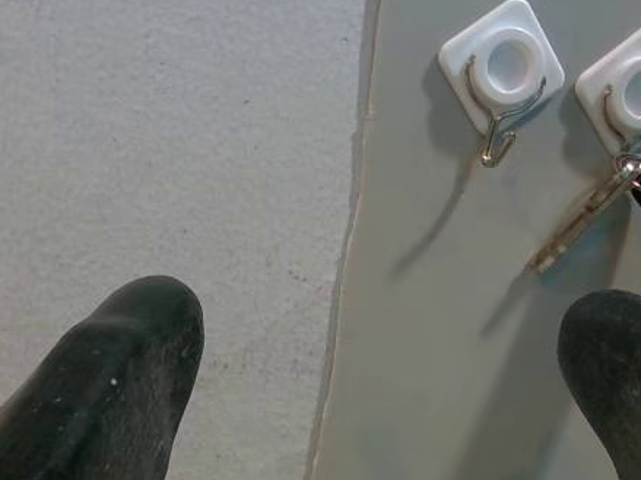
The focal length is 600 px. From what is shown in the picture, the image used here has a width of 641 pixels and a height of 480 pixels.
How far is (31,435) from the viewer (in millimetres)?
59

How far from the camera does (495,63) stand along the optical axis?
238 millimetres

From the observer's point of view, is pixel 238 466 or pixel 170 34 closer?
pixel 170 34

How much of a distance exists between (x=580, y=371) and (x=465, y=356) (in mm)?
174

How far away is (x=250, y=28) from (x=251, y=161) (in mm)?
51

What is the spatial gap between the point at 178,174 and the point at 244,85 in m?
0.043

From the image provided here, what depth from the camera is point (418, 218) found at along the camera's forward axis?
25.0 cm

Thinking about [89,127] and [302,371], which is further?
[302,371]

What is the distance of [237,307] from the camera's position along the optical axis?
0.250 m

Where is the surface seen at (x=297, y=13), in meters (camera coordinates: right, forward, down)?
(-0.009, 0.234, -0.087)

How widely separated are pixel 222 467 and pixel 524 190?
179 mm

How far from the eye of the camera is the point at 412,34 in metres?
0.238

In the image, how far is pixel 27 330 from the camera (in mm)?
242

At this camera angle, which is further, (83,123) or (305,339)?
(305,339)

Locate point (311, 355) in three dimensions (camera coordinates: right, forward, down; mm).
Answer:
(-3, 257, 50)

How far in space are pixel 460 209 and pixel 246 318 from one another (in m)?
0.101

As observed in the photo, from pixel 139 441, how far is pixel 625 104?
0.796ft

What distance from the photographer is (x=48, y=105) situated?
0.753 ft

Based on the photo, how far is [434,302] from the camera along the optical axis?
0.845 feet

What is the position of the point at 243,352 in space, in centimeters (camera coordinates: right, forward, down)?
(-3.2, 25.4, 4.8)

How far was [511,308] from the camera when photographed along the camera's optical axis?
26.1 centimetres
